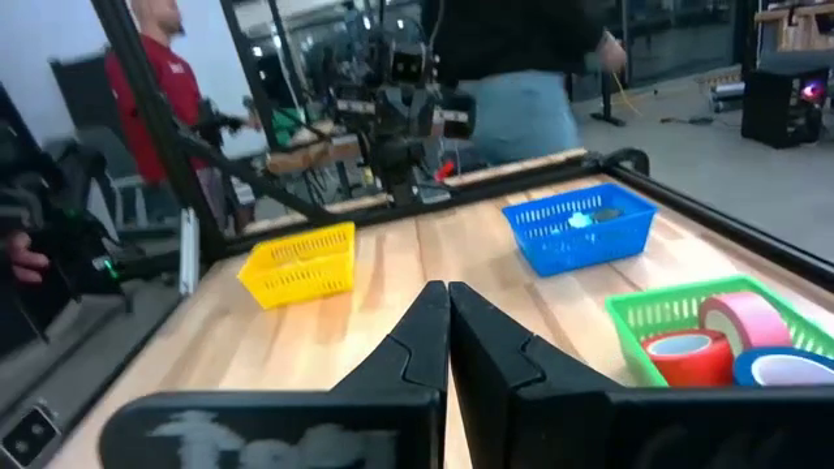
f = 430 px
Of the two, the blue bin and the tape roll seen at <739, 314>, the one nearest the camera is the tape roll.
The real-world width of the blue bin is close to 15.3 cm.
